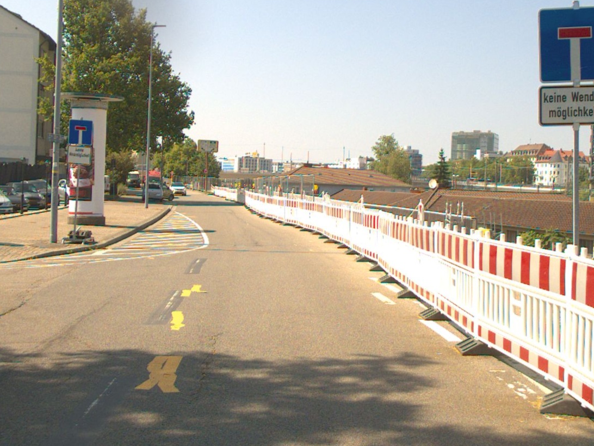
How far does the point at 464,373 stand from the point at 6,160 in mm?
65850

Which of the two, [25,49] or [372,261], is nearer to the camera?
[372,261]

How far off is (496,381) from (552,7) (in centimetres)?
299

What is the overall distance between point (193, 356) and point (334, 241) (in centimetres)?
1770

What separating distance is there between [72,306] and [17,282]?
334cm

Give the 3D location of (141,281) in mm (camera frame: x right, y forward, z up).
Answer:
(-2523, 14301, -906)

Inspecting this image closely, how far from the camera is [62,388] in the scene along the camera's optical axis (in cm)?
674

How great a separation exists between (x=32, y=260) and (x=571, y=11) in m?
15.0

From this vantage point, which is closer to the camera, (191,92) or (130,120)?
(130,120)

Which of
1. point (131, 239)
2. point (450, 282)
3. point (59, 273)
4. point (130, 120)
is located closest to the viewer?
point (450, 282)

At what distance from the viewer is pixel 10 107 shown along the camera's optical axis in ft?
224

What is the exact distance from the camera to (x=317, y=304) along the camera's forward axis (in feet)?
38.2

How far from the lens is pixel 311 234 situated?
2898 centimetres

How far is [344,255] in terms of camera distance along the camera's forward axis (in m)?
20.5

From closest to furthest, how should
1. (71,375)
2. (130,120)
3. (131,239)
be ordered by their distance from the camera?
(71,375), (131,239), (130,120)

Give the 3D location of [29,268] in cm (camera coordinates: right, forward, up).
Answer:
(-520, 1713, -83)

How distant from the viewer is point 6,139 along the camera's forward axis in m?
68.3

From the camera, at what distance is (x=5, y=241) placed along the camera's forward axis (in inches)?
861

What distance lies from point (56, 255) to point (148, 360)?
524 inches

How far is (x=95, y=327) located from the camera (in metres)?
9.67

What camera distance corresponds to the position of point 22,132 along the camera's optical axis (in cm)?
6842

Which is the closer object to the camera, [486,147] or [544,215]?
[486,147]

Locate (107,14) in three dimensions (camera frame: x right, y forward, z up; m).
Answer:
(-14.68, 67.46, 15.37)
